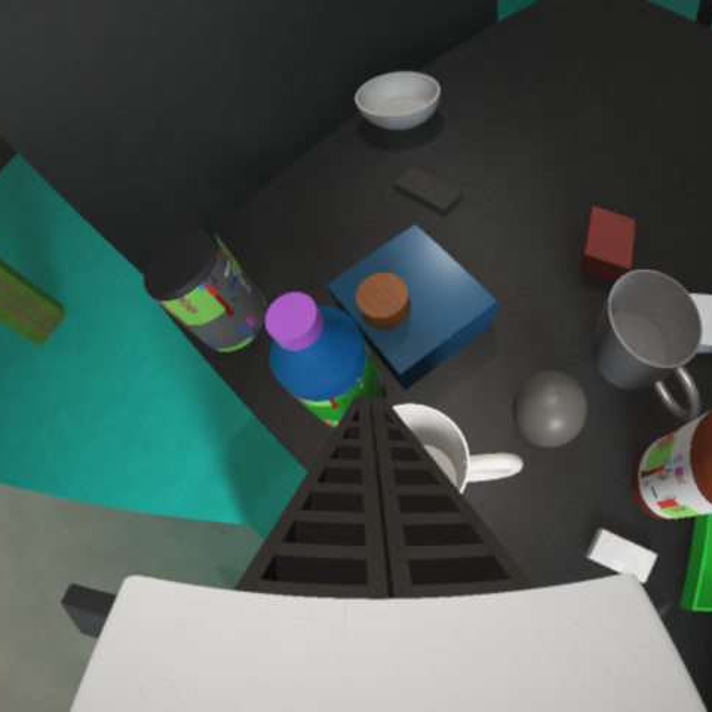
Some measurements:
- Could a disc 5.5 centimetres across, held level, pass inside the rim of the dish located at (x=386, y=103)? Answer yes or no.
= yes
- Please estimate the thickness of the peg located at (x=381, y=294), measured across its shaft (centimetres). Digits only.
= 4.0
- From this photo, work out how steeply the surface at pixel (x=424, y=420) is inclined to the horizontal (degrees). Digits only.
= 87
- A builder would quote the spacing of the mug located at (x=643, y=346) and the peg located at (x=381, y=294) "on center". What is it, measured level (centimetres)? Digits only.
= 21.2
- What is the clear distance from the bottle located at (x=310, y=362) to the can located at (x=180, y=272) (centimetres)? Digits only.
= 8.0
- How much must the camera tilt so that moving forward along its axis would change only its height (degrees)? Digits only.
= 26
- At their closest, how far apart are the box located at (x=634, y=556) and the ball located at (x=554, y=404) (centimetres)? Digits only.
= 7.3
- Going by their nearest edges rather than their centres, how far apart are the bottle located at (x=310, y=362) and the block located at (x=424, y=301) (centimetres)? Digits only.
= 0.9
